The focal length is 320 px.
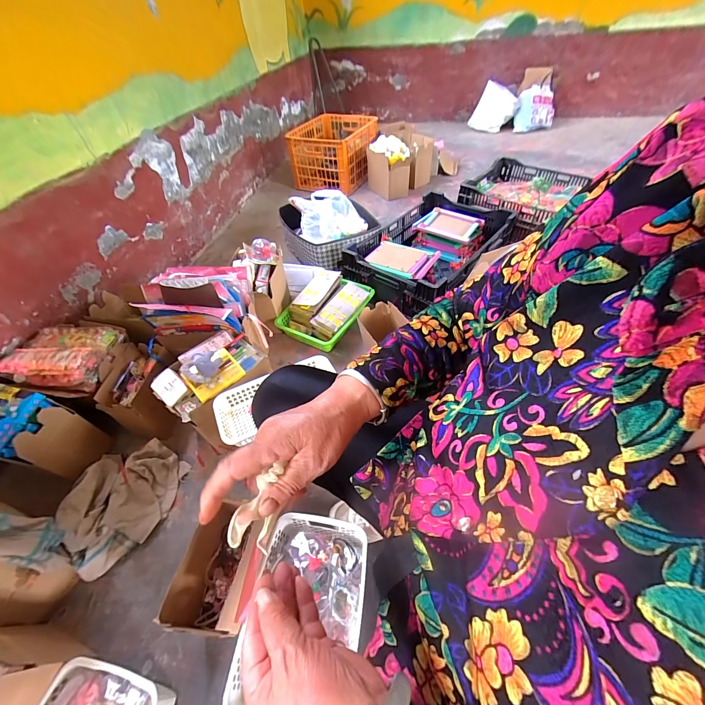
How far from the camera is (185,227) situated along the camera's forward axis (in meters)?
1.531

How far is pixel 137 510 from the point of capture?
2.454 ft

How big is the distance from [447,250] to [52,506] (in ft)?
5.236

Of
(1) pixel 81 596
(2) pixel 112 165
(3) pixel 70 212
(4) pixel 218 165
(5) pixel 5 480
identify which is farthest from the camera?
(4) pixel 218 165

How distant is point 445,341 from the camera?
0.340 m

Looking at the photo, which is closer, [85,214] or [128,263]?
[85,214]

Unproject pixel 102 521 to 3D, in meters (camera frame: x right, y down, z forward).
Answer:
(-0.560, 0.377, 0.708)

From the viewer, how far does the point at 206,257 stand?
66.59 inches

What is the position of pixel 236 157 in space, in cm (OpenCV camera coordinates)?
(-72.8, -123.1, 199.4)

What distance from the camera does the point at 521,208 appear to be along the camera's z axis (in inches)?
49.36

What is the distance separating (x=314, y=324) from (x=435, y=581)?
91.6 cm

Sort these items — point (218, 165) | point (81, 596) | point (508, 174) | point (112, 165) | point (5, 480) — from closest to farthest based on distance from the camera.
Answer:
point (81, 596) → point (5, 480) → point (112, 165) → point (508, 174) → point (218, 165)

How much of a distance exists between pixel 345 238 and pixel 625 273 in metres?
1.171

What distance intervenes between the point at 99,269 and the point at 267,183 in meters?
1.545

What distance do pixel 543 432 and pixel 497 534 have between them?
6.5 centimetres

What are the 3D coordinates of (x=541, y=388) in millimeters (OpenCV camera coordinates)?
(120, 23, 200)

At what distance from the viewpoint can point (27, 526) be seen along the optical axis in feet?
1.973

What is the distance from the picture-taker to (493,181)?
1539mm

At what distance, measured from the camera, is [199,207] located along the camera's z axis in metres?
1.627

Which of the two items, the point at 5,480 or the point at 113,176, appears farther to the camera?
the point at 113,176

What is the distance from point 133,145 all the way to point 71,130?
0.925 feet

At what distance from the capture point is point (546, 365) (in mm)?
202

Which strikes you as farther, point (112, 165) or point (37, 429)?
point (112, 165)
